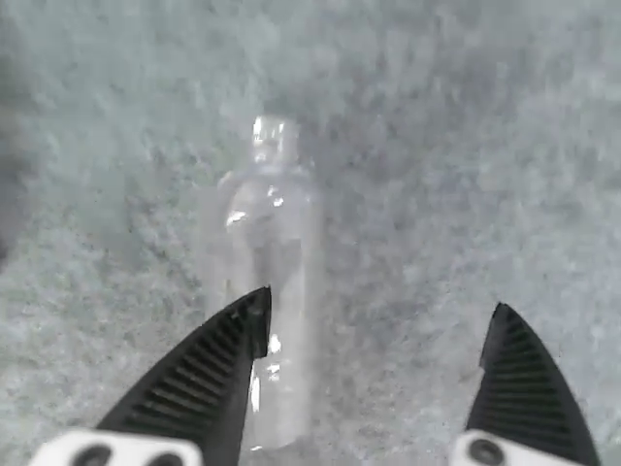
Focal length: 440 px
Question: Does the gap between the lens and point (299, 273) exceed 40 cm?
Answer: Nope.

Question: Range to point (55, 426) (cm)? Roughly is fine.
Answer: Around 19 cm.

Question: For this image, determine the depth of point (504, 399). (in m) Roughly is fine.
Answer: 0.09 m from the camera.

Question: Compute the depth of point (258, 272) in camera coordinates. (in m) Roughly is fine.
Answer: Close to 0.18 m.

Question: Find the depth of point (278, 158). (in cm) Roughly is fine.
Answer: Somewhere near 17 cm.

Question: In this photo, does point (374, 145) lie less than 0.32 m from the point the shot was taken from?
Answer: Yep.

